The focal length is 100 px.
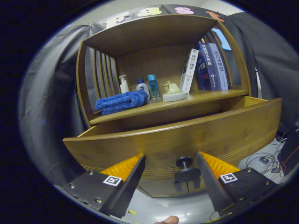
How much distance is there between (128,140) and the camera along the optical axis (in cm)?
14.5

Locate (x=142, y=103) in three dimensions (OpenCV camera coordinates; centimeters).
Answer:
(-2.3, -3.1, 33.1)

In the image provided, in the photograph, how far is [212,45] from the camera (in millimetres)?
279

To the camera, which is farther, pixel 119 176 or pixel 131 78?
pixel 131 78

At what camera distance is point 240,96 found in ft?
0.762

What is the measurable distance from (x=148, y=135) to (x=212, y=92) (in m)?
0.290

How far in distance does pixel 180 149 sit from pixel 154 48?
664 millimetres

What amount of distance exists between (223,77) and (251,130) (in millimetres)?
301

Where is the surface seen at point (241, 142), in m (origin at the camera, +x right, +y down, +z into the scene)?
(0.161, 0.062, 0.119)

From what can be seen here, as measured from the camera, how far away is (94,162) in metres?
0.174

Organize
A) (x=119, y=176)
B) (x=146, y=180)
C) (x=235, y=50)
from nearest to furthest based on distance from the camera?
(x=119, y=176)
(x=146, y=180)
(x=235, y=50)

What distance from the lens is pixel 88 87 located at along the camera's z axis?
0.668 meters

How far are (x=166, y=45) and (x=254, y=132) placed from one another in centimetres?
67.8

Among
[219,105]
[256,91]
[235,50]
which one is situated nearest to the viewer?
[235,50]

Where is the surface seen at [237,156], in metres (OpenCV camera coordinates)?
(0.164, 0.101, 0.124)

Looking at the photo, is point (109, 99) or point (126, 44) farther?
point (126, 44)

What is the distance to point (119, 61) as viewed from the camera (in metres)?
0.581

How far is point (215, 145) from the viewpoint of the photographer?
5.02 inches

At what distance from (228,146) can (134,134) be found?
155 mm

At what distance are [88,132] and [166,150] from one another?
0.237 metres

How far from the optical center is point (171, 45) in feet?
1.676

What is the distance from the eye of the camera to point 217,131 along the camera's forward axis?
123 millimetres

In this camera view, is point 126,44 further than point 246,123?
Yes
